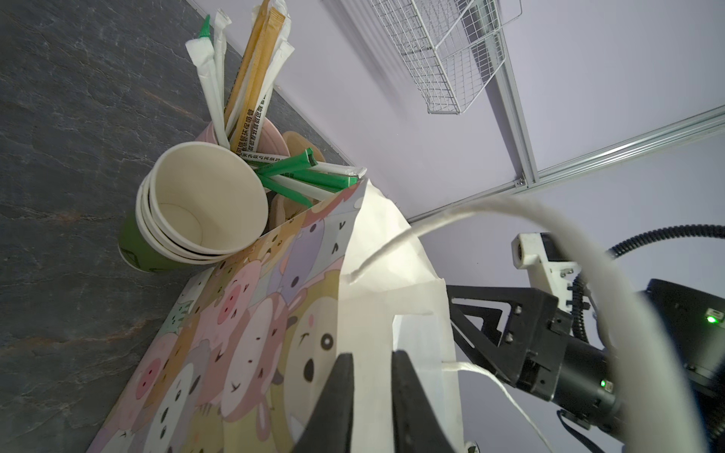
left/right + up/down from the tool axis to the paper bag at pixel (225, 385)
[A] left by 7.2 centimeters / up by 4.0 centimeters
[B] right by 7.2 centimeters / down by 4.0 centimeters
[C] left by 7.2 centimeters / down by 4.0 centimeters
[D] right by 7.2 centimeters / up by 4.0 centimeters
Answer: [C]
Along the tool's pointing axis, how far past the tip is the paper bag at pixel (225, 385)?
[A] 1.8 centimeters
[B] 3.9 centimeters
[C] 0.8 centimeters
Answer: [A]
